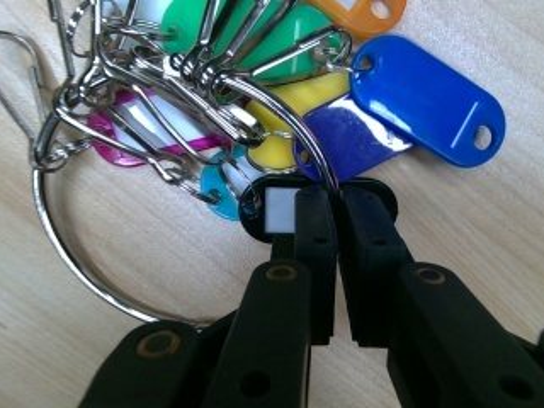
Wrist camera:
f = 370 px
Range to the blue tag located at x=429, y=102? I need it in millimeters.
The blue tag located at x=429, y=102 sits about 101 millimeters away.

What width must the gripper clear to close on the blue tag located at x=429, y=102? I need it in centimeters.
I'd put it at 2.1 centimeters.

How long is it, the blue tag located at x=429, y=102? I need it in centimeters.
I'd put the blue tag located at x=429, y=102 at 4.8 centimeters.

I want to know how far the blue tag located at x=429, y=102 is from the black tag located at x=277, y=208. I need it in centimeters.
My estimate is 5.1 centimeters.

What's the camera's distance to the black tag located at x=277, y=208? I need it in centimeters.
Somewhere near 9.2 centimeters.

